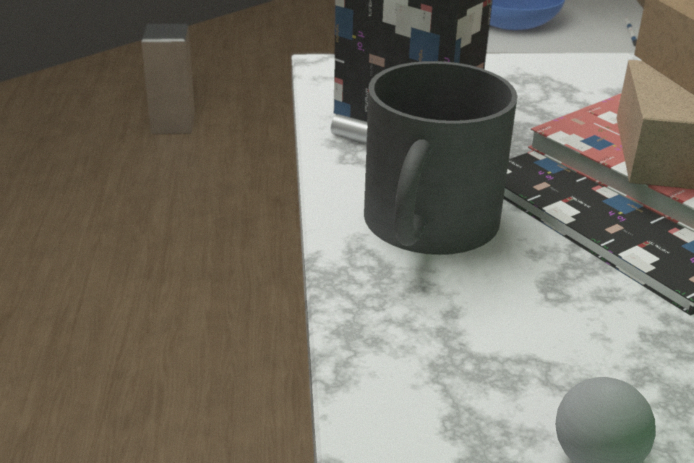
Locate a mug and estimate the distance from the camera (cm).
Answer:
(443, 153), 47.7 cm

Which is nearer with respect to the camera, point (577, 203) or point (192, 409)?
point (577, 203)

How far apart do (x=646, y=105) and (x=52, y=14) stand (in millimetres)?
2360

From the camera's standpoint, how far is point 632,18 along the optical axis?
1.49 meters

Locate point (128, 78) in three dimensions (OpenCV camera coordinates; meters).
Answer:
(-0.624, -0.437, 2.599)

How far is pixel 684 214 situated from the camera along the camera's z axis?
0.53 metres

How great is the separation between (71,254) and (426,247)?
58.30 inches

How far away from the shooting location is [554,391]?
0.42 m

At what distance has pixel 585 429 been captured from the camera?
359 mm

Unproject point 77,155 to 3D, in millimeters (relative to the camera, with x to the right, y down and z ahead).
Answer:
(-654, -185, 2212)

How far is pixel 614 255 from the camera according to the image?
1.657ft

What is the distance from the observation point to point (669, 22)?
21.74 inches

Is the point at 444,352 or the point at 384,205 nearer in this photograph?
the point at 444,352

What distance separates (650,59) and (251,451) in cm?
101.8

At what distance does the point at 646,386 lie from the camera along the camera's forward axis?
1.394 ft

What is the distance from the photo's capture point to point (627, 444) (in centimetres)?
35.6

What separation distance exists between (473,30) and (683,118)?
143 millimetres
